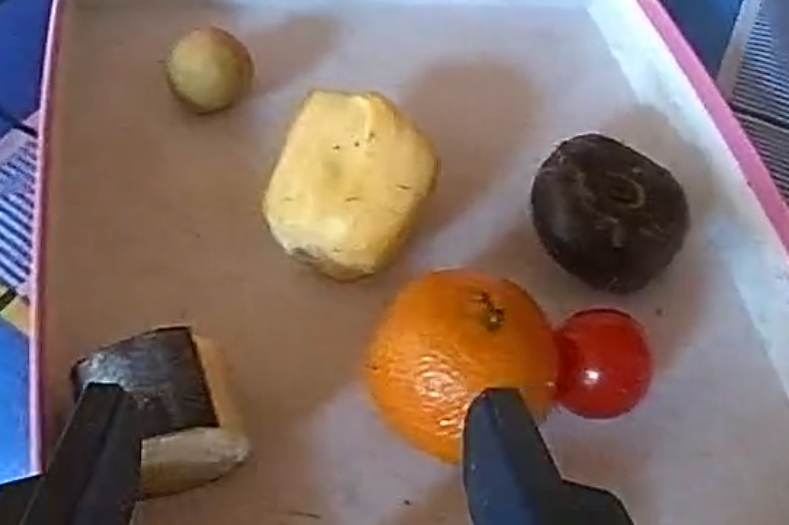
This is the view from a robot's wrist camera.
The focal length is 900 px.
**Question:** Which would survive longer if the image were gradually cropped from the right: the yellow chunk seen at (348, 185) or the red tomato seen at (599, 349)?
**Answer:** The yellow chunk.

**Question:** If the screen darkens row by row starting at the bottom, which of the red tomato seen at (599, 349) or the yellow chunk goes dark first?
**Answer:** The red tomato.

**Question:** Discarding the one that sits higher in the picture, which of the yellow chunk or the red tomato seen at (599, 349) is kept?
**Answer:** The red tomato.

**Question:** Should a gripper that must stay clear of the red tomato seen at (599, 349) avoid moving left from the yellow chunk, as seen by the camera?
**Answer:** No.

